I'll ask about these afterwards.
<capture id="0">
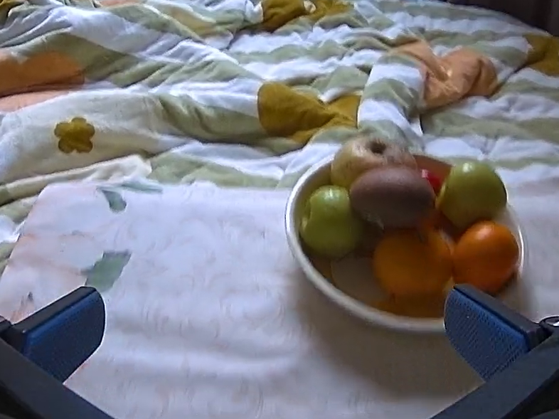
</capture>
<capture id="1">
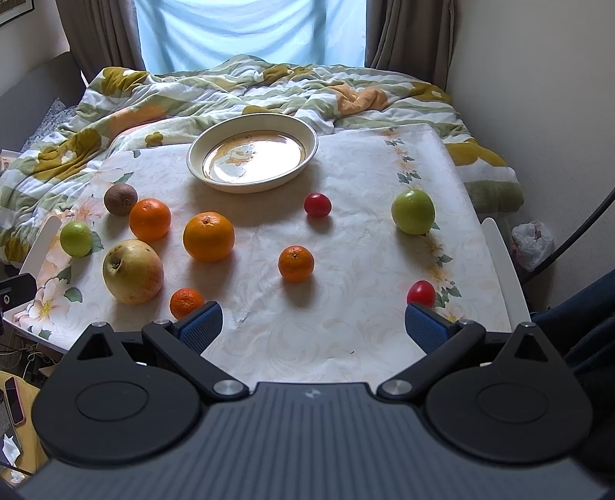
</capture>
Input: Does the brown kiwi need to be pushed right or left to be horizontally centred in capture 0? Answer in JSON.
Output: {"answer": "left"}
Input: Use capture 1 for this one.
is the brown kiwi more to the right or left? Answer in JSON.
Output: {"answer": "left"}
